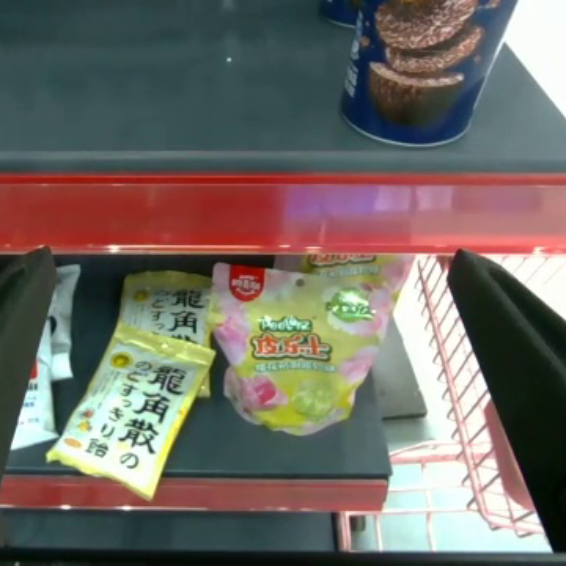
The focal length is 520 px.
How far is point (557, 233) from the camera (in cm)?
25.5
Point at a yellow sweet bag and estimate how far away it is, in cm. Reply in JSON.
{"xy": [129, 414], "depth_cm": 59.4}
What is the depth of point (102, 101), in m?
0.282
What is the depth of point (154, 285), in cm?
72.2
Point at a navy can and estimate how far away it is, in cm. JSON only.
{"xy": [426, 41], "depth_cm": 21.1}
